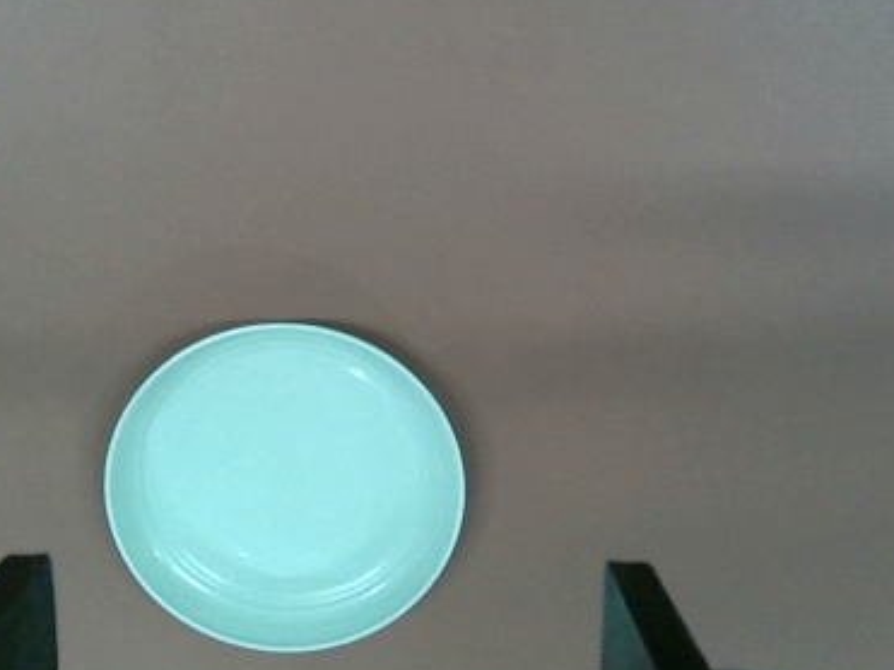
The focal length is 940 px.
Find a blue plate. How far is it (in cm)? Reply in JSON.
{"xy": [283, 473], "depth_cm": 53.1}
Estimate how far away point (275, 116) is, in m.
0.491
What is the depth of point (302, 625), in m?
0.540
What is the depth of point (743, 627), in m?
0.561
